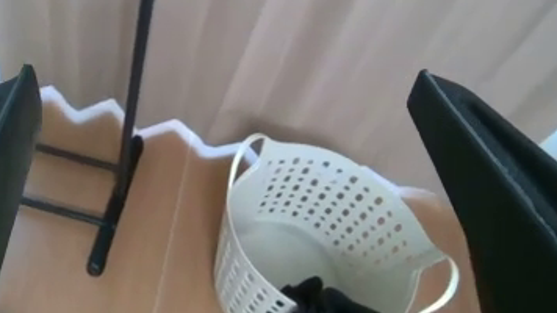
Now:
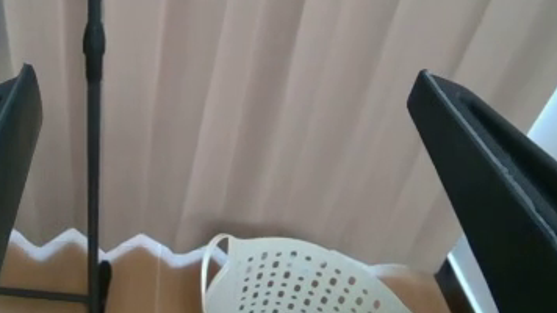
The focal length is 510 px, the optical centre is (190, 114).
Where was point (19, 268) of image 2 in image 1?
[56, 128]
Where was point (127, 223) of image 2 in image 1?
[164, 109]
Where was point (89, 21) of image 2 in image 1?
out of view
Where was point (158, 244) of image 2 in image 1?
[192, 133]
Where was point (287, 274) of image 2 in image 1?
[314, 182]
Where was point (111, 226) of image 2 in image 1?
[149, 109]
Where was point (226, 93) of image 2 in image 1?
out of view
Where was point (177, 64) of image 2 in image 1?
out of view
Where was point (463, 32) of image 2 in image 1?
out of view
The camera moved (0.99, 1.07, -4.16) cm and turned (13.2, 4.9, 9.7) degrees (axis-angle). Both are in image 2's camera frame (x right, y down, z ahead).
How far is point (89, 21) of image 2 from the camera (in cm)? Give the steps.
Match in image 1: out of view, so can't triangulate
Depth by eye ≈ 74.4 cm
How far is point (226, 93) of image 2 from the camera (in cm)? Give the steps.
Match in image 1: out of view, so can't triangulate
Depth by eye ≈ 113.5 cm
